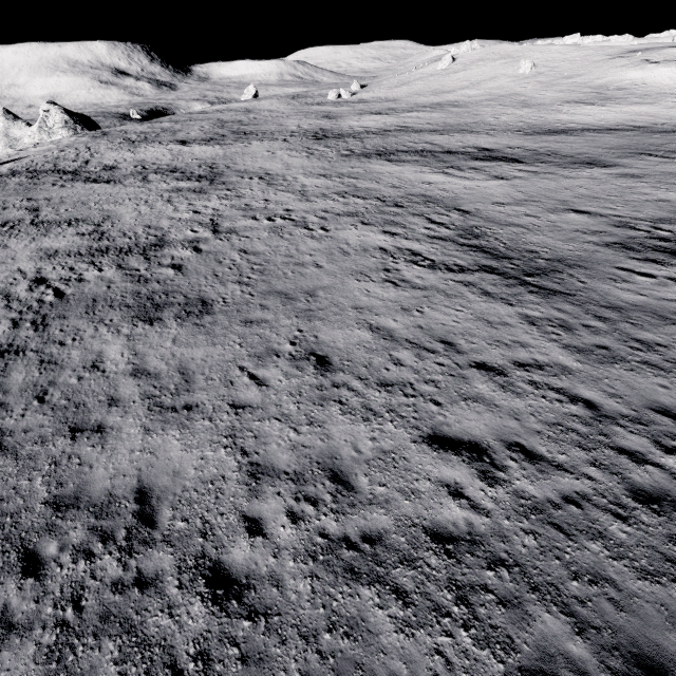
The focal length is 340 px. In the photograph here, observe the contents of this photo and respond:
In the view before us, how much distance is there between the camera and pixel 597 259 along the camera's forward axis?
592 inches

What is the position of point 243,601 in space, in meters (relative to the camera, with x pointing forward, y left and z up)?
(5.68, 1.59, -4.43)

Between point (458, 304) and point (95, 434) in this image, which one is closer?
point (95, 434)

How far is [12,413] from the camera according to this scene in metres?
9.41

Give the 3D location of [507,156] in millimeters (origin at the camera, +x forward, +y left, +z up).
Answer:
(31812, -15956, 17050)

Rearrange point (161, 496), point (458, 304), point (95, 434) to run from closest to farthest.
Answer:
1. point (161, 496)
2. point (95, 434)
3. point (458, 304)

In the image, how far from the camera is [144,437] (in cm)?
854

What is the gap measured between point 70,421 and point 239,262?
9.75 metres

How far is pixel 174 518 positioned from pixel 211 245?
1470 centimetres

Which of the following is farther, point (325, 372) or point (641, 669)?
point (325, 372)

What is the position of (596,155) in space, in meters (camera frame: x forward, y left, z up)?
(30.55, -23.34, 16.47)

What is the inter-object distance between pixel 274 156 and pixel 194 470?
37.2 m

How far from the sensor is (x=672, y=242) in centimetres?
1603

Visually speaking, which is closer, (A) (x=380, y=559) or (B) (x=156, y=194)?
(A) (x=380, y=559)

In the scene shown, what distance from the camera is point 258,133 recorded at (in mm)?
52031

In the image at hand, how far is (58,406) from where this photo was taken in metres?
9.55

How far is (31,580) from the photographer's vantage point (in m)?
6.14

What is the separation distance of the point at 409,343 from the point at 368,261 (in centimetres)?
626

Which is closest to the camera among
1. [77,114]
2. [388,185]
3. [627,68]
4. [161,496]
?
[161,496]

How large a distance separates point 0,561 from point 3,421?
4.32 metres

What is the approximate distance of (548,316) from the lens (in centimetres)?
1187

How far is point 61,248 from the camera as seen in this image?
1884cm

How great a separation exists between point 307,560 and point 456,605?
2.57 m
